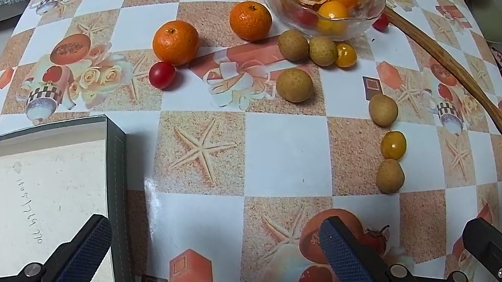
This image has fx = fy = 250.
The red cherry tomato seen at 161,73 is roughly 2.1 centimeters across.
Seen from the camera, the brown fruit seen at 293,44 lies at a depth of 18.3 centimeters.
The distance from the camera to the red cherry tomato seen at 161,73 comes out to 18.5 centimeters.
